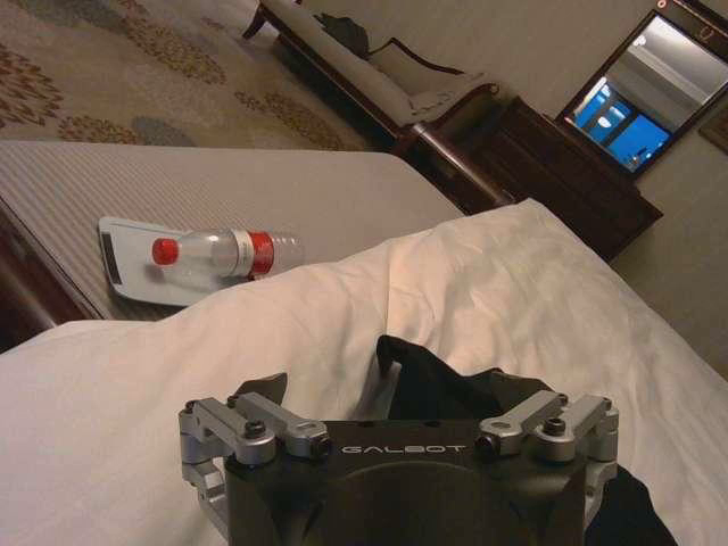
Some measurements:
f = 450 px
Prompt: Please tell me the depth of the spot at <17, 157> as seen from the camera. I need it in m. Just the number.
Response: 0.56

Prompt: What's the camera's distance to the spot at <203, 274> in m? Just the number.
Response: 0.57

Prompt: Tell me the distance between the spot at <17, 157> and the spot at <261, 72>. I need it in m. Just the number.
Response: 2.67

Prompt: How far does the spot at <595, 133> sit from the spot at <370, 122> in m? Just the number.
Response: 1.60

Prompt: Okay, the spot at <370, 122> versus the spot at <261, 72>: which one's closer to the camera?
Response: spot at <261, 72>

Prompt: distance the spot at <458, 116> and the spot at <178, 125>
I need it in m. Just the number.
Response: 1.77

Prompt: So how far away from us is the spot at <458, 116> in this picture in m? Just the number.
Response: 2.86

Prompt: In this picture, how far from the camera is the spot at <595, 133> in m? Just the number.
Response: 3.07

